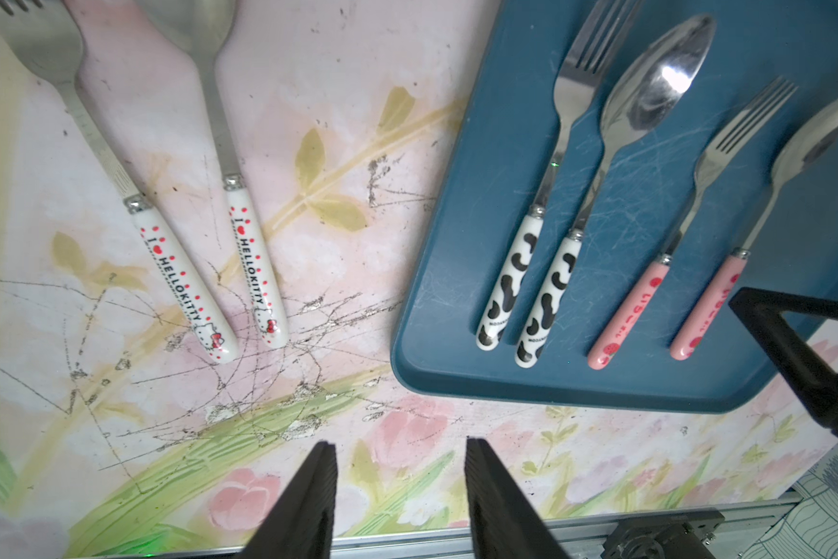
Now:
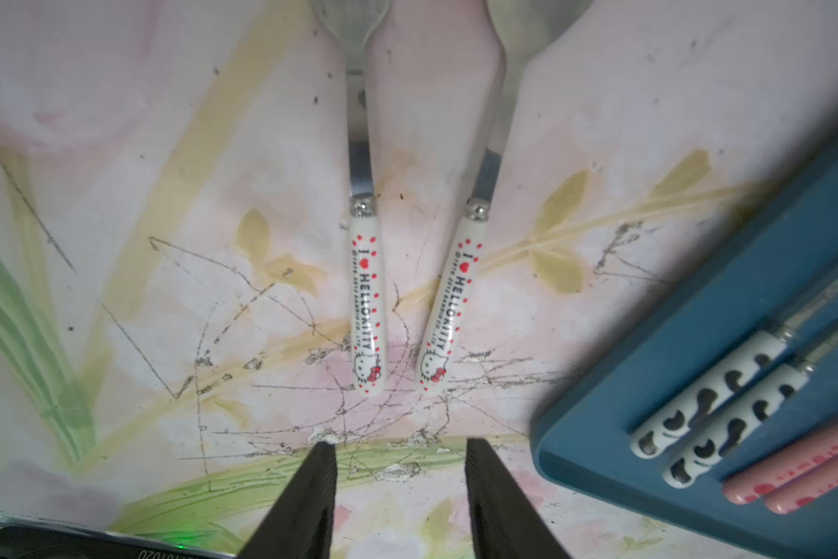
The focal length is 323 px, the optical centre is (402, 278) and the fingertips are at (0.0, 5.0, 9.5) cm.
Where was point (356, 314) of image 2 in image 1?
[174, 293]
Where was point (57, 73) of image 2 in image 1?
out of view
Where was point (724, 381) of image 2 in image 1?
[512, 264]
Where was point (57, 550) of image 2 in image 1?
out of view
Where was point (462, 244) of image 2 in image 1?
[231, 212]
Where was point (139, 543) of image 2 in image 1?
out of view
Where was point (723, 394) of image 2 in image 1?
[516, 275]
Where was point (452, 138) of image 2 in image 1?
[191, 132]
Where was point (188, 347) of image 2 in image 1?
[58, 365]
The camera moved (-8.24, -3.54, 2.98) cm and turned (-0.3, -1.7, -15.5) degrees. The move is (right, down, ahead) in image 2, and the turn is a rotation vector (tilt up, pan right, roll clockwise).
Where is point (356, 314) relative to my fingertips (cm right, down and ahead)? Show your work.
Same point in image 1: (174, 293)
Lens distortion: small
Corrected for the turn = (174, 293) rotated by (0.3, 1.7, 15.5) degrees = (192, 232)
Disparity in x = 192 - 356 = -164 px
Pixels from centre = 192 - 402 = -210 px
Depth = (focal length × move right - pixels from centre × move ahead) / disparity = (323 × (-8.24) - (-210) × 2.98) / (-164) = (-2661.52 - (-625.8)) / (-164) = -2035.72 / (-164) = 12.4 cm
Right of the camera = (x - centre x) × depth / focal length = (356 - 402) × 12.4 / 323 = -1.8 cm
Down from the camera = (y - centre y) × depth / focal length = (314 - 278) × 12.4 / 323 = 1.4 cm
From the fingertips = (right, down, depth) - fingertips = (-1.8, 1.4, 12.4) - (0.0, 5.0, 9.5) = (-1.8, -3.6, 2.9) cm
Is that point where the fingertips would close? no
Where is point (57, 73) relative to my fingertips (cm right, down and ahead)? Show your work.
Same point in image 1: out of view, so can't triangulate
Depth by eye ≈ 9.2 cm
Right of the camera ≈ -9.9 cm
Down from the camera ≈ -5.5 cm
From the fingertips = (right, down, depth) - fingertips = (-9.9, -5.5, 9.2) - (0.0, 5.0, 9.5) = (-9.9, -10.5, -0.3) cm
Is that point where the fingertips would close? no
